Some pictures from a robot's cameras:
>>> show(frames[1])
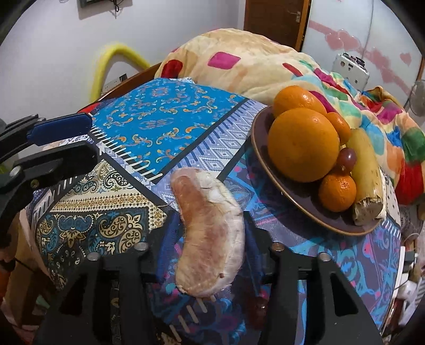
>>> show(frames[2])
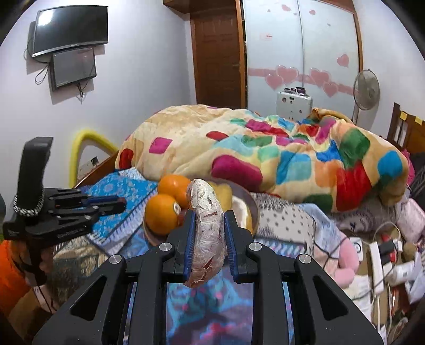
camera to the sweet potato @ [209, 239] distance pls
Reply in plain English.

It's roughly 105 mm from the lens.

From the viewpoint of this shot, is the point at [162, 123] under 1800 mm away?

Yes

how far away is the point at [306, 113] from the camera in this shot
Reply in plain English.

Somewhere near 1303 mm.

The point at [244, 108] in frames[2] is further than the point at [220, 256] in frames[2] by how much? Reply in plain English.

Roughly 1764 mm farther from the camera.

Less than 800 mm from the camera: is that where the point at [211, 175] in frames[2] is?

Yes

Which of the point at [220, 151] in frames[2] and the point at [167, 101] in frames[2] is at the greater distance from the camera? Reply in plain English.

the point at [167, 101] in frames[2]

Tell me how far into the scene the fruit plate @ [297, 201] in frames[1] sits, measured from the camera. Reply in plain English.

Approximately 109 mm.

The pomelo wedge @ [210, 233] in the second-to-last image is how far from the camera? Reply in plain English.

99 mm or so.

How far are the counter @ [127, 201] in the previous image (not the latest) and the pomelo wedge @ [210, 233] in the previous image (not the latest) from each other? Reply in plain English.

Roughly 79 mm in a straight line.

